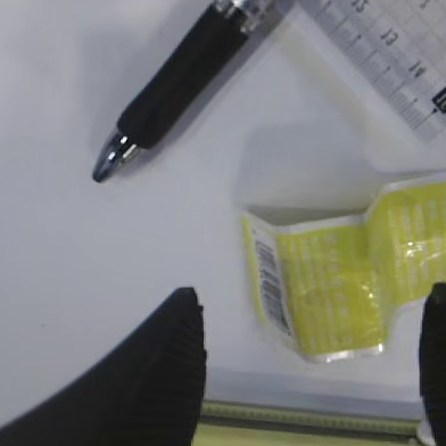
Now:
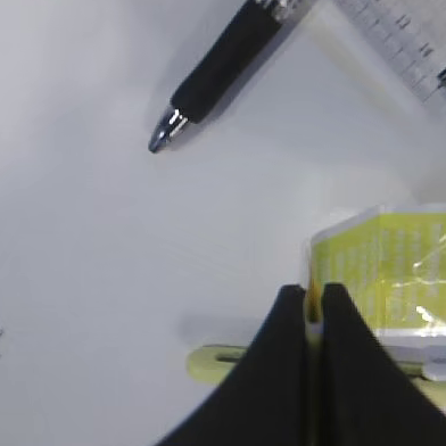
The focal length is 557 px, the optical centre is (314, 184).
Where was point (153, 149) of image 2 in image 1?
[98, 178]
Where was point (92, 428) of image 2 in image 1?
out of view
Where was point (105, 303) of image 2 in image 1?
[49, 349]
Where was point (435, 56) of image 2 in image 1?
[428, 76]
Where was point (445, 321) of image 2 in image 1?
hidden
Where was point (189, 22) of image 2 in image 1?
[139, 32]
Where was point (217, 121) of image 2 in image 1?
[175, 146]
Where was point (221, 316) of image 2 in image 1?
hidden
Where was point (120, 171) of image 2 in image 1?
[62, 202]
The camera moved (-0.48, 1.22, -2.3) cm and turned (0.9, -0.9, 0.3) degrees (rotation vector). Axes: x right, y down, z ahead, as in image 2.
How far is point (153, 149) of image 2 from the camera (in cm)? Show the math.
Same point in image 1: (98, 178)
Lens distortion: small
Corrected for the turn = (98, 178) rotated by (-0.9, 0.9, -0.3) degrees = (108, 188)
Shift in x = 108 − 153 = -45 px
Pixels from centre = 108 − 314 = -206 px
Depth = (focal length × move right − pixels from centre × move ahead) / shift = (557 × (-0.48) − (-206) × (-2.3)) / (-45) = (-267.36 − 473.8) / (-45) = -741.16 / (-45) = 16.5 cm
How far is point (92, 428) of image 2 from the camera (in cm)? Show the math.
Same point in image 1: out of view, so can't triangulate
Estimated depth ≈ 20.9 cm
